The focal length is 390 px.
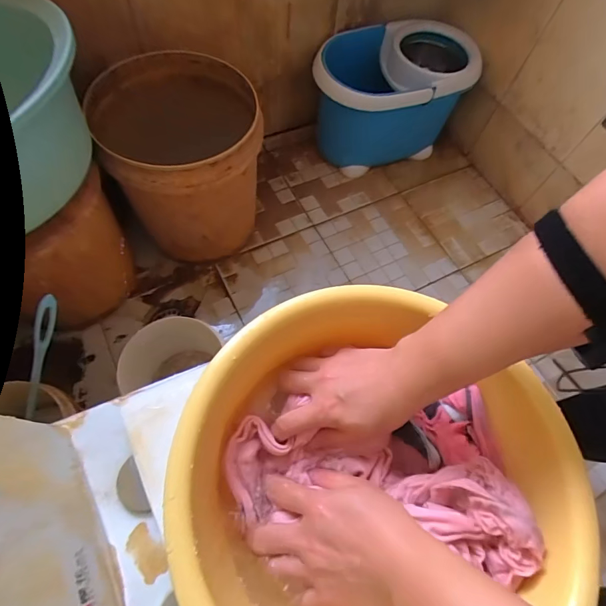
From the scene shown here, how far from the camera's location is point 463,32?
100.8 cm

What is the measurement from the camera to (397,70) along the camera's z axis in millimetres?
980

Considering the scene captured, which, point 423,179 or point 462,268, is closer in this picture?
point 462,268

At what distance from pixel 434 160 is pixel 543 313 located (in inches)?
44.48

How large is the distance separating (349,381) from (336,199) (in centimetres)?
87.3

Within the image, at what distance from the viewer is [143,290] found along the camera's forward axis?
3.171ft

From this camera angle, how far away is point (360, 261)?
1067mm

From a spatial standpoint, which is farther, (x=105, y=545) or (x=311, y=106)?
(x=311, y=106)

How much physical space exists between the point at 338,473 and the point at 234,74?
0.798 metres

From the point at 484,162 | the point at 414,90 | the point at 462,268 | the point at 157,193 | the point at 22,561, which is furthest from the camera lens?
the point at 484,162

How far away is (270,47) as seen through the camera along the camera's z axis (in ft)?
3.107

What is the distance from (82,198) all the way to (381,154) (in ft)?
2.713

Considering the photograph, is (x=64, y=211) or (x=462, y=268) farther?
(x=462, y=268)

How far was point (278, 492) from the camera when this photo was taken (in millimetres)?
350

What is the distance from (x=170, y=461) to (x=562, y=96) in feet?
4.039

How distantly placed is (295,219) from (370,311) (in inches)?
29.40

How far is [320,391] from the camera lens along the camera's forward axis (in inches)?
14.41

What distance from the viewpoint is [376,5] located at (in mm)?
979

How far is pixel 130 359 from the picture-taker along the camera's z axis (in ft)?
2.833

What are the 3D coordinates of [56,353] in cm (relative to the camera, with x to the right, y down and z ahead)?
(-54.0, 11.0, 84.7)

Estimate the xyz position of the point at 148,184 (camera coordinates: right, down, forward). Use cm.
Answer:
(-28.1, -21.6, 70.1)

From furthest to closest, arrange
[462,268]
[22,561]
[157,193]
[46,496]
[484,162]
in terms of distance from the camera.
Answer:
[484,162]
[462,268]
[157,193]
[46,496]
[22,561]

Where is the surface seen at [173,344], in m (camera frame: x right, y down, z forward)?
(-0.283, 0.091, 0.844)
